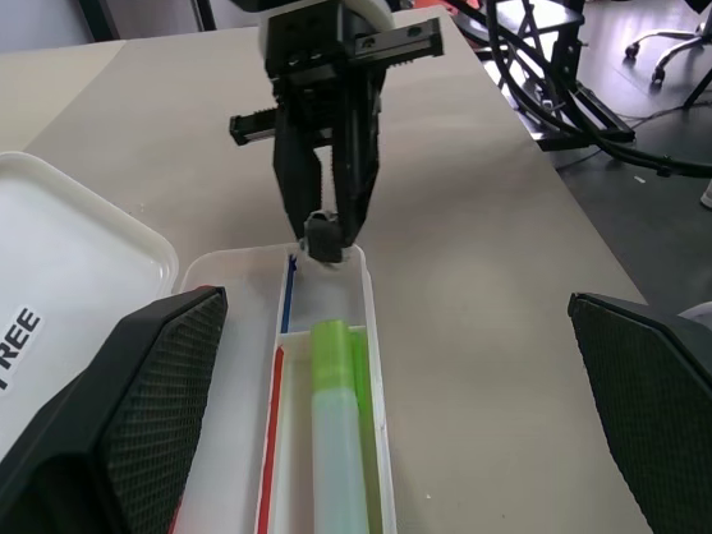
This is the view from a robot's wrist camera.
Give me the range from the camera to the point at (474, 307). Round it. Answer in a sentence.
The distance between the camera and the point at (474, 307) comes out to 0.23 metres.

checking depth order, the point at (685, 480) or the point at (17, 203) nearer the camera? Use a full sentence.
In the comparison between the point at (685, 480) and the point at (17, 203), the closer to the camera is the point at (685, 480).

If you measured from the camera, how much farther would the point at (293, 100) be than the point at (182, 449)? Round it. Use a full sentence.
Taking the point at (182, 449) as the reference, the point at (293, 100) is farther away by 0.14 metres.

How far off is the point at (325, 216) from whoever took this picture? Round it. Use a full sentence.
Along the camera's viewing axis, the point at (325, 216) is 0.20 metres out.

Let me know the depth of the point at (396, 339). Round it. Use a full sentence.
From where the picture was taken, the point at (396, 339) is about 0.22 metres away.

